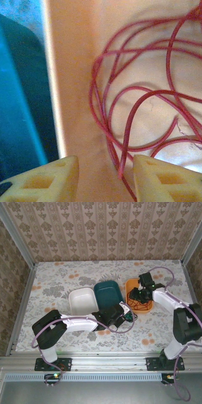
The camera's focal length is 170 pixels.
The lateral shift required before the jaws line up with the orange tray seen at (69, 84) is 28 mm left.
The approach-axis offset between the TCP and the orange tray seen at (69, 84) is 54 mm.
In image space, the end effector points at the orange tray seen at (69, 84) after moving up.
